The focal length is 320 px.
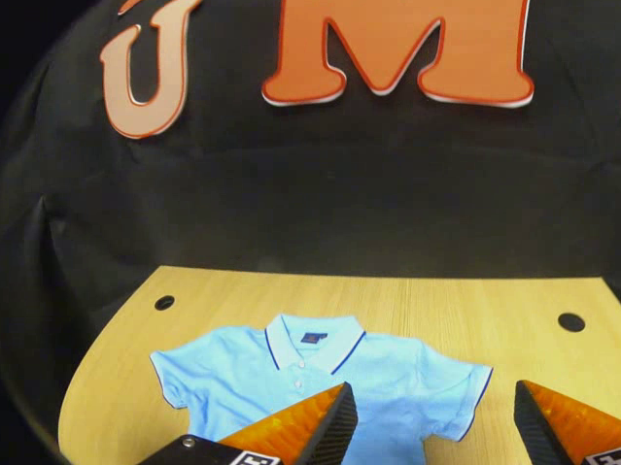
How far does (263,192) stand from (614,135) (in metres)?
0.567

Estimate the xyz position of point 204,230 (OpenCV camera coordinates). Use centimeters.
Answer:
(-23.0, -0.8, 64.2)

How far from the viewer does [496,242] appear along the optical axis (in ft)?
1.520

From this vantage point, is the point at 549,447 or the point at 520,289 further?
the point at 520,289

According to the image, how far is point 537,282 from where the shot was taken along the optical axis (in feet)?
1.543

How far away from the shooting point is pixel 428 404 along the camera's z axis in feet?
1.016

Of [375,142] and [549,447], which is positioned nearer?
[549,447]

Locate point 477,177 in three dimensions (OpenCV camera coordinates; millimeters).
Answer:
(234, -96, 397)

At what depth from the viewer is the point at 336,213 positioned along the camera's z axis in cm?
52.0

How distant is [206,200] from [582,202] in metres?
0.664

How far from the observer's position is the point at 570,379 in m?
0.260

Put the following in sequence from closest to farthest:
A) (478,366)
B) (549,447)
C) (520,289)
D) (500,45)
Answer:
(549,447)
(500,45)
(478,366)
(520,289)

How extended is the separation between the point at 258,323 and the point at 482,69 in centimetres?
56.3

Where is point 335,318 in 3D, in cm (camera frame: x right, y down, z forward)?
(3.7, 16.2, 50.3)

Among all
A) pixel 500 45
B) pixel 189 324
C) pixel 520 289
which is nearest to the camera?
pixel 500 45

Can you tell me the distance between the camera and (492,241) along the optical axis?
464mm

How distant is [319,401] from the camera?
12.8cm

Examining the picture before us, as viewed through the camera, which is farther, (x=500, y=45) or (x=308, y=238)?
(x=308, y=238)

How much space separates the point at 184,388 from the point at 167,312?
0.802ft

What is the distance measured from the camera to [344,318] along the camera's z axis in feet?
1.635

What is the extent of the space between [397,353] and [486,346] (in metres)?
0.134

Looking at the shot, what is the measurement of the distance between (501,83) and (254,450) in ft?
1.472

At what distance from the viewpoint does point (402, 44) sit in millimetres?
310
